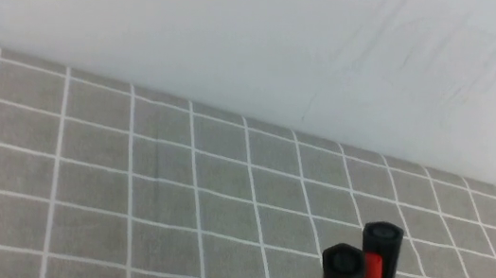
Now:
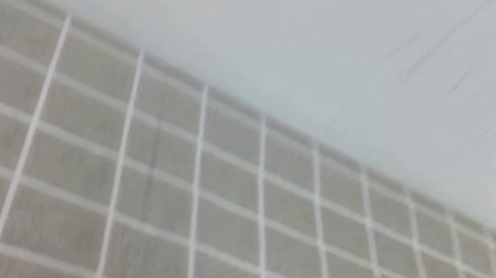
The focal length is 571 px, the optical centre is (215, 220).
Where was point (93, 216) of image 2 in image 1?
[116, 222]
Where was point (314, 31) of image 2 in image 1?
[271, 41]
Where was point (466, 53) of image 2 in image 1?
[402, 34]
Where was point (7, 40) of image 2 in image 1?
[24, 98]
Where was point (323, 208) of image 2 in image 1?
[307, 186]
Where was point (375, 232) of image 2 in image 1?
[357, 198]
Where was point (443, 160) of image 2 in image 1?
[408, 127]
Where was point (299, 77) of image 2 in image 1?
[267, 80]
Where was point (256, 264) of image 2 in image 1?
[255, 240]
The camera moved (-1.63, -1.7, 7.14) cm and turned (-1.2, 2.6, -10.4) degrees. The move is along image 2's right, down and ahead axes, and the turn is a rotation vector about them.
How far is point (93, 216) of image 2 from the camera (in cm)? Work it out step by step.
Match in image 1: (116, 222)
Lens distortion: small
Without the rotation = (116, 222) rotated by (1.2, -2.6, 10.4) degrees = (92, 190)
Parallax in y = 190 − 216 = -26 px
Pixels from centre = 190 − 220 = -30 px
Depth = (focal length × move down − pixels from centre × move ahead) / parallax = (571 × (-1.7) − (-30) × 7.14) / (-26) = (-970.7 − (-214.2)) / (-26) = -756.5 / (-26) = 29.1 cm
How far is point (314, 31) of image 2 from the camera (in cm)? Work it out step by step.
Match in image 1: (271, 41)
Lens distortion: small
Without the rotation = (271, 41) rotated by (1.2, -2.6, 10.4) degrees = (278, 39)
Parallax in x = 278 − 314 = -36 px
Pixels from centre = 278 − 215 = 63 px
Depth = (focal length × move right − pixels from centre × move ahead) / parallax = (571 × (-1.63) − 63 × 7.14) / (-36) = (-930.73 − 449.82) / (-36) = -1380.55 / (-36) = 38.3 cm
